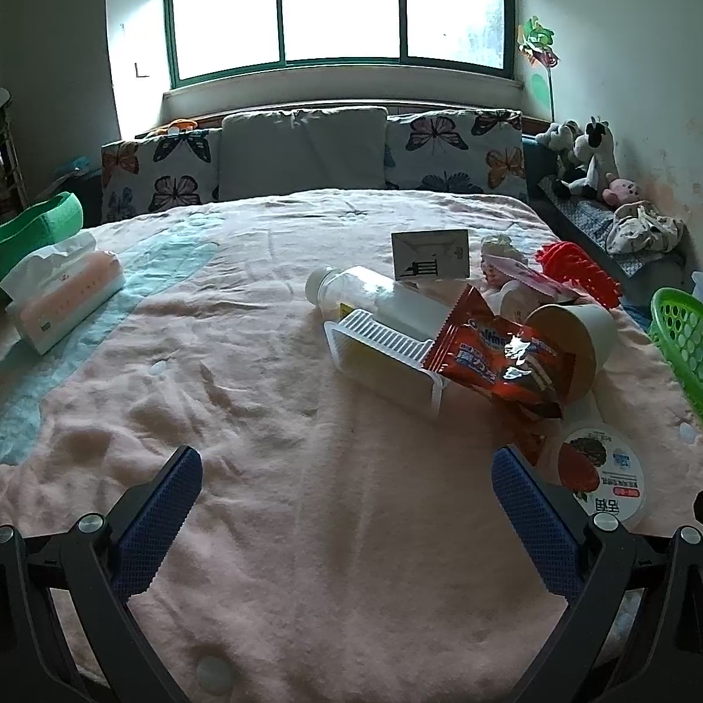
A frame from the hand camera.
> From the viewpoint of someone facing the lens, which side is the red Ovaltine wrapper @ 502,354 on when compared to the tissue pack @ 66,295, left or right?
left
> If a divider is placed between the tissue pack @ 66,295 and the red Ovaltine wrapper @ 502,354, on which side of it in the image does the red Ovaltine wrapper @ 502,354 end up, left or right?
right
> I want a half-size crop that excludes the tipped paper cup @ 578,342. Which half do I discard, left or right?
right
